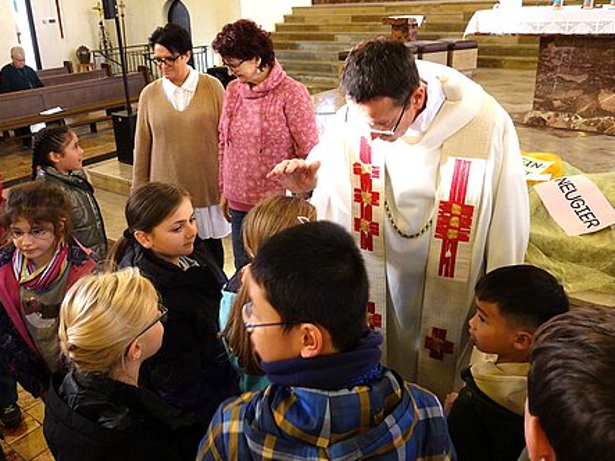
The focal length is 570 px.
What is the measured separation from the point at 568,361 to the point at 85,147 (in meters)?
8.26

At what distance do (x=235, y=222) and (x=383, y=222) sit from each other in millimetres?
977

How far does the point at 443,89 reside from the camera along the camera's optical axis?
189cm

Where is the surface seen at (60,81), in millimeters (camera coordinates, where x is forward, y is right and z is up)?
(10481, -4589, 2772)

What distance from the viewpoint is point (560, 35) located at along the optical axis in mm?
4738

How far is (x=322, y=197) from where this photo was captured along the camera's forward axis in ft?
7.25

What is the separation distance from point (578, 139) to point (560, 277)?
220cm

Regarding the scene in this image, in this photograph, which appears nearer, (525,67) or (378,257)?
(378,257)

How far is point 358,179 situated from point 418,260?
1.18 feet

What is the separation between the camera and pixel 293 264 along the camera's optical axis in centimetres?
99

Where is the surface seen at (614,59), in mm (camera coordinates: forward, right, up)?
(4529, 2366, 1324)

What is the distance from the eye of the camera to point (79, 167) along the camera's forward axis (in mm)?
2836

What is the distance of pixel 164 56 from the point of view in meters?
2.76

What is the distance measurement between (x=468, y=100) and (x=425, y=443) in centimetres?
121

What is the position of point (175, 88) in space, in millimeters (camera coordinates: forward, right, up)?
(2866, -665, 717)

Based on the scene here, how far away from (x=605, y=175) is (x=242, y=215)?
1914 millimetres

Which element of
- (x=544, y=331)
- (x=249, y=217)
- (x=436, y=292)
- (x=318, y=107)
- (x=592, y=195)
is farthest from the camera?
(x=318, y=107)

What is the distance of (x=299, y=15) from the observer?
39.5 ft

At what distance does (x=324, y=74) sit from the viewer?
33.1 feet

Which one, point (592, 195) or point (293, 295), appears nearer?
point (293, 295)

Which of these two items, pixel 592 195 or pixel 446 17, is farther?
pixel 446 17

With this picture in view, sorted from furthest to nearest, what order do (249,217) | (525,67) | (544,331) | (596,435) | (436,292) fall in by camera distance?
(525,67) > (436,292) > (249,217) > (544,331) > (596,435)

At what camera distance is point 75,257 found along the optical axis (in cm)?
202
